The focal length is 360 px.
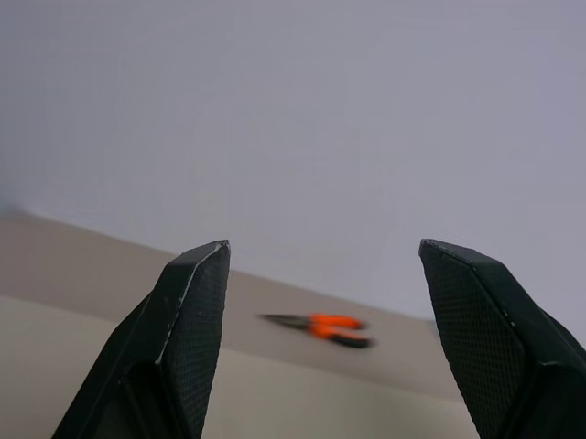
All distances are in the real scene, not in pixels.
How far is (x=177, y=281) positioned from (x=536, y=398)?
0.217 ft

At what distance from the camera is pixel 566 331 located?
6.0 cm

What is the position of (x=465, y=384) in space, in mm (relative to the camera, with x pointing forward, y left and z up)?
(76, -37, -35)

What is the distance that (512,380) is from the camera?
0.061m

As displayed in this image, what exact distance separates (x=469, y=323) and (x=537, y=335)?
16 mm

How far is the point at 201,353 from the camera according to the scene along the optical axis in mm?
74

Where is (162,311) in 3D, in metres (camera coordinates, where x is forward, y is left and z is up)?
(0.065, 0.023, -0.016)

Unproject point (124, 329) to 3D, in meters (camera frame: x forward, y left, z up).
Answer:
(0.063, 0.030, -0.019)

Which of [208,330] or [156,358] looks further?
[208,330]

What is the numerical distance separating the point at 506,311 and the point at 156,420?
0.210ft

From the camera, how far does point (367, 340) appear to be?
51.9cm

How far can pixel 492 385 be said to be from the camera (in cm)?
6.6

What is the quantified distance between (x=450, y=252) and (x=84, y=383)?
3.05 inches

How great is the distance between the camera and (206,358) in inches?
3.05

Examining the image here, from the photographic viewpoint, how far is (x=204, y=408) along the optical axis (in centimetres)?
7.5

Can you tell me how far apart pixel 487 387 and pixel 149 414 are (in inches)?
2.41

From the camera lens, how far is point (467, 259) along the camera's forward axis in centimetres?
7.8

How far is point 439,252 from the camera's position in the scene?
0.291 ft
